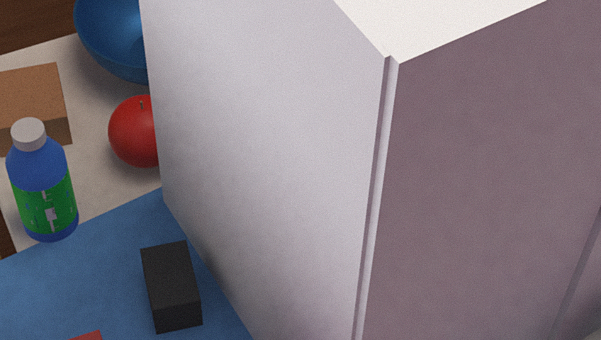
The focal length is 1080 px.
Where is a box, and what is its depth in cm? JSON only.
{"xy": [171, 287], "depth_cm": 98.6}
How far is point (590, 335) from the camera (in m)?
1.02
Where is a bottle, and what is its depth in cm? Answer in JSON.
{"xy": [41, 183], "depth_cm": 99.6}
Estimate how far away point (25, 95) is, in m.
1.13
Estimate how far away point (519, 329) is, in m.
0.91
